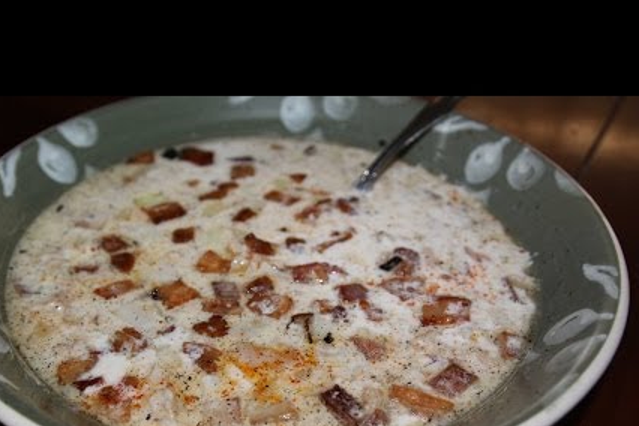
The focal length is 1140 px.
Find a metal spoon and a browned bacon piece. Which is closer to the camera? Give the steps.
Metal spoon: at (407, 138), depth ≈ 40.5 cm
Browned bacon piece: at (420, 401), depth ≈ 30.9 cm
Compare the depths: 30.9 < 40.5
Closer: browned bacon piece
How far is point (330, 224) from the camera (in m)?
0.38
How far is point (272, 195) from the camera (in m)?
0.39
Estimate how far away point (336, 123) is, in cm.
42.9
